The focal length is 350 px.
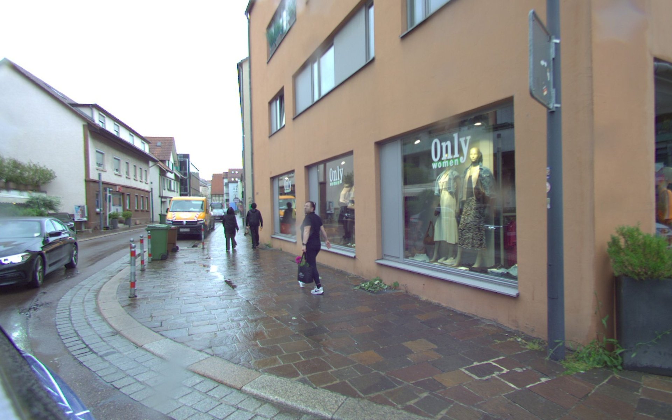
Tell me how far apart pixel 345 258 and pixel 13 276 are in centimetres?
666

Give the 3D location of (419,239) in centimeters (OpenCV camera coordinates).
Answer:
(173, 57, 676)

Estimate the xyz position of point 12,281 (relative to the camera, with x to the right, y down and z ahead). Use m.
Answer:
(-6.25, 1.39, 6.86)

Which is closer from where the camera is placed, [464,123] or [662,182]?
[662,182]

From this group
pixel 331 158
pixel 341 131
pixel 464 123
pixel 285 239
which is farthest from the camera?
pixel 285 239

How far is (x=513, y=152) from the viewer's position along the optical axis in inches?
152

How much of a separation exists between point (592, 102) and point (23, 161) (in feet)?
98.9

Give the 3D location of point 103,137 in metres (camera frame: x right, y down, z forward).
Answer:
(-16.56, -5.07, 25.37)

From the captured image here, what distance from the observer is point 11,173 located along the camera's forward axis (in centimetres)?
2021

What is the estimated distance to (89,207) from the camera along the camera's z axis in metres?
23.9

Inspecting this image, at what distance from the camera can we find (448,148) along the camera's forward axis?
5.14 metres

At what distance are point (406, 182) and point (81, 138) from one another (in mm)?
25793

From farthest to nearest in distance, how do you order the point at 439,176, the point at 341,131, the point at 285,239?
the point at 285,239 > the point at 341,131 > the point at 439,176

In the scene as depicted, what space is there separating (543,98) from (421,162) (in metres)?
3.09

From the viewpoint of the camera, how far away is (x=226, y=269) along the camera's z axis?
504 inches

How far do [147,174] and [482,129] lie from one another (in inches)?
1562

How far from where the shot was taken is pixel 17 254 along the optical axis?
7.01 meters

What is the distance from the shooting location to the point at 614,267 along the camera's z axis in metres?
3.23

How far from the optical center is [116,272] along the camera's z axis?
26.1 feet

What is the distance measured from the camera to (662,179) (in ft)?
12.0

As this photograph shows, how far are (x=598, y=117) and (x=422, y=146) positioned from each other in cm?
350

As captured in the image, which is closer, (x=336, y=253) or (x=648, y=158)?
(x=648, y=158)

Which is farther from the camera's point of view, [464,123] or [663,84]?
[464,123]
